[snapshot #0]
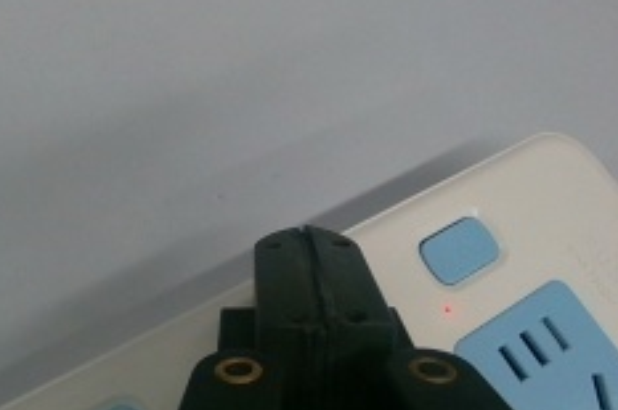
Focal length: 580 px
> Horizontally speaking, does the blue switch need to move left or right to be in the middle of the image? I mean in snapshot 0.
left
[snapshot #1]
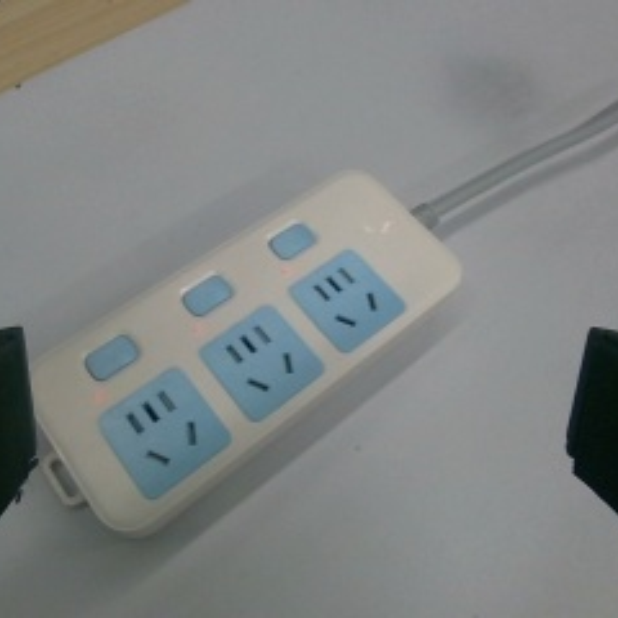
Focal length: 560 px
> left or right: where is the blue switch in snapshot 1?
left
